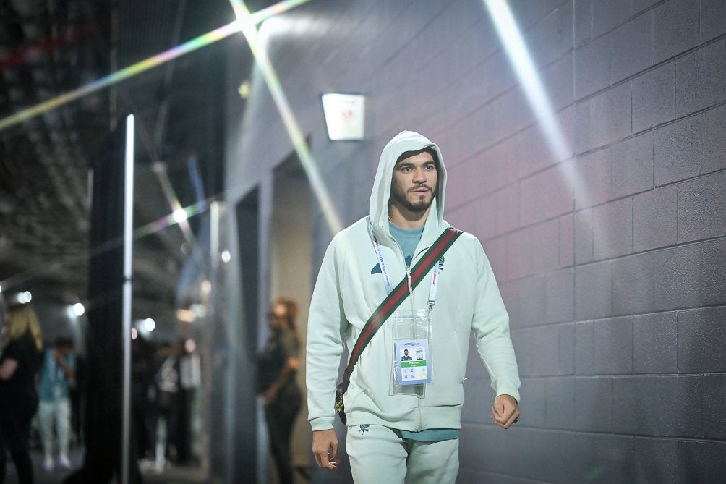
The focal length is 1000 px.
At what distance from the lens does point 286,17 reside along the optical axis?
25.7ft

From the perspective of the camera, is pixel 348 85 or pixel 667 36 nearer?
pixel 667 36

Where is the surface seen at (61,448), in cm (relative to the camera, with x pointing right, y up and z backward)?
(-349, -238, -1152)

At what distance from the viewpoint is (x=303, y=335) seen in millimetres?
7984

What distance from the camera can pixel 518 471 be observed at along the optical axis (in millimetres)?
3871

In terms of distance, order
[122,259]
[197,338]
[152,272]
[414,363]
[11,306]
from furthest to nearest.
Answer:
1. [152,272]
2. [197,338]
3. [11,306]
4. [122,259]
5. [414,363]

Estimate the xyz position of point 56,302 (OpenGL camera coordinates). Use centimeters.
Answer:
(-1223, -239, -3972)

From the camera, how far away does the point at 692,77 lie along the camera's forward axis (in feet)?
9.29

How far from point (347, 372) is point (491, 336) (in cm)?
41

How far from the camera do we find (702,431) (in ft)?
9.05

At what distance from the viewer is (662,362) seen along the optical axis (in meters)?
2.95

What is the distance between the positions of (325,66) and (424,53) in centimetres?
191

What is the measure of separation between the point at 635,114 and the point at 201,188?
12162 millimetres

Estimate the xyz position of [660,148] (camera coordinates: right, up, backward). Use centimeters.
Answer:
(89, 28, -297)

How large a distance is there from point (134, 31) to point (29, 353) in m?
4.26

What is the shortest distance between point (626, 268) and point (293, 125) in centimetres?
469

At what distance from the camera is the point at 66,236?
25.0m

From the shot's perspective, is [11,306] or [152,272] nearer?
[11,306]

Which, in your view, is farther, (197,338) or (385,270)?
(197,338)

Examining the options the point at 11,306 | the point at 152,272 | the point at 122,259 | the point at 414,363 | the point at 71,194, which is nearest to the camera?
the point at 414,363

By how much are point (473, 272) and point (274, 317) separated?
488 cm

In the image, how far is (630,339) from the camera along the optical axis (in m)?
3.11

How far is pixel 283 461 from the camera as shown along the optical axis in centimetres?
749
